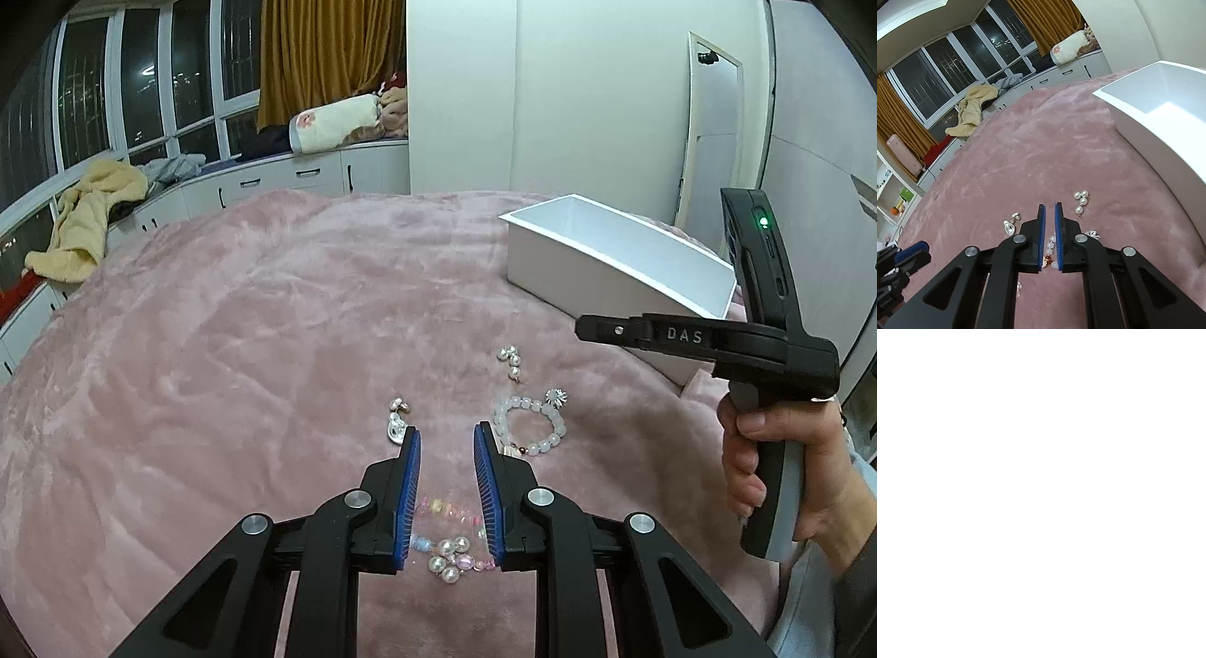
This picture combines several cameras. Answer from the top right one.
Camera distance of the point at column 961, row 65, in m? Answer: 1.981 m
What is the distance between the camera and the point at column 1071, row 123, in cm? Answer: 39.2 cm
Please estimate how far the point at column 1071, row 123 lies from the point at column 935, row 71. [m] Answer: 2.534 m
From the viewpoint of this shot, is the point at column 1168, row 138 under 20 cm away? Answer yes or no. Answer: yes
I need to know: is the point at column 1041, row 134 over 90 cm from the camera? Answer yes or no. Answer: no
